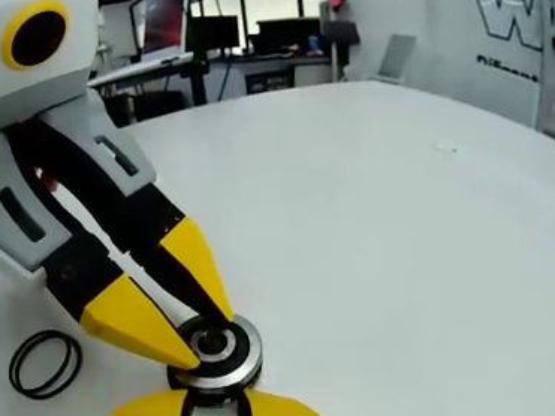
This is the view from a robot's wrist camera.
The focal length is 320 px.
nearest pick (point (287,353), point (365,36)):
point (287,353)
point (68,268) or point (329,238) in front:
point (68,268)
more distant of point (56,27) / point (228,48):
point (228,48)
